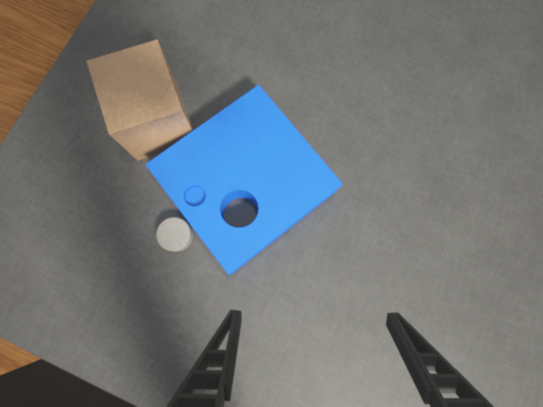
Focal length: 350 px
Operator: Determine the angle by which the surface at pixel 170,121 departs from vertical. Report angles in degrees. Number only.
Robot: 0
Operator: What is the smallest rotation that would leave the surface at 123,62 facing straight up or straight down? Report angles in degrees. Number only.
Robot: 0
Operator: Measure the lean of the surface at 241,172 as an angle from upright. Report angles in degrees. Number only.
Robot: 90
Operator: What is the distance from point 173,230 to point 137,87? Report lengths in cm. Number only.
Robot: 17
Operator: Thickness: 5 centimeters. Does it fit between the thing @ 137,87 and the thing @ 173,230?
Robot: yes
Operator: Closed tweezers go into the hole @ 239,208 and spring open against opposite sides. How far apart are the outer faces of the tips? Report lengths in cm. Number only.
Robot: 5
